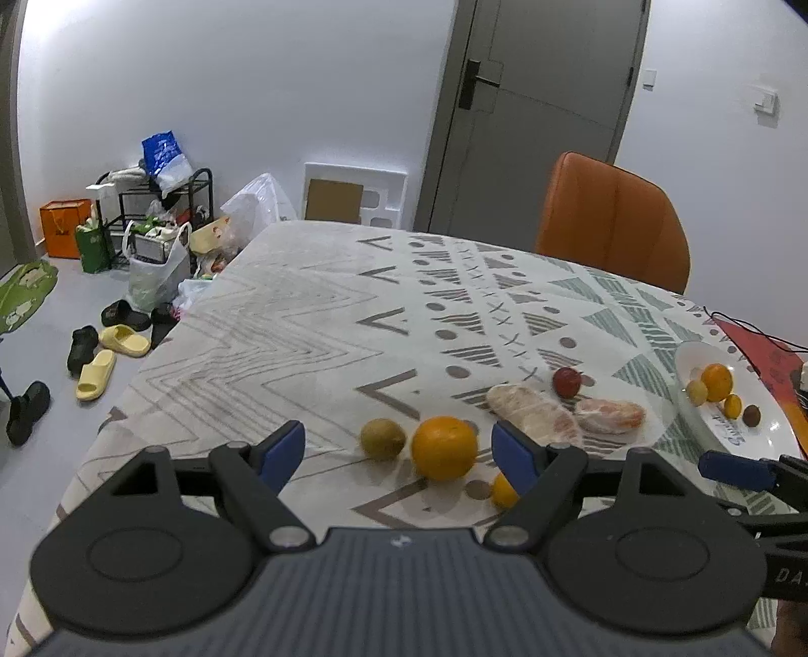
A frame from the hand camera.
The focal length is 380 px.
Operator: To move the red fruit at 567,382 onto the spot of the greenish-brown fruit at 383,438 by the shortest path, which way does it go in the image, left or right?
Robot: left
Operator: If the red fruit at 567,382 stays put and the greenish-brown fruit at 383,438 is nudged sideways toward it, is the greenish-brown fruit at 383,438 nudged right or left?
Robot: right
